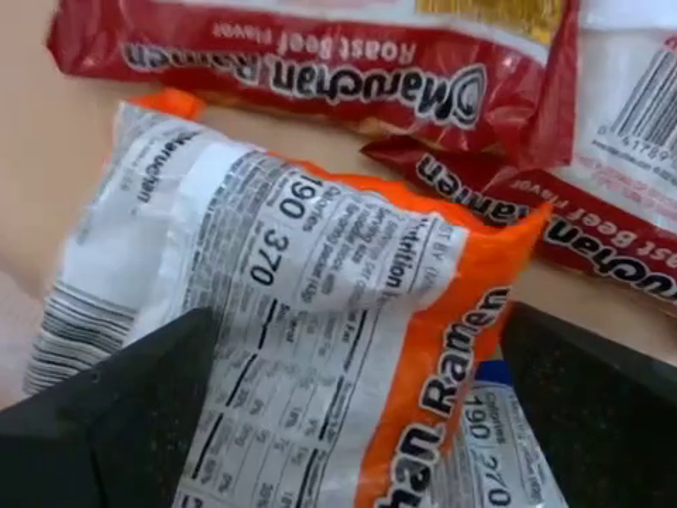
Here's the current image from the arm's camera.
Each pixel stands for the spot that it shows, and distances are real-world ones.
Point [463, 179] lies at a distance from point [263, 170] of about 0.059 m.
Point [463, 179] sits 0.130 m from the camera.
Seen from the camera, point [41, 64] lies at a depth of 0.135 m.
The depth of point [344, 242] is 0.096 m.
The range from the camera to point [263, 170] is 0.102 m.
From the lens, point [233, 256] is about 0.099 m away.
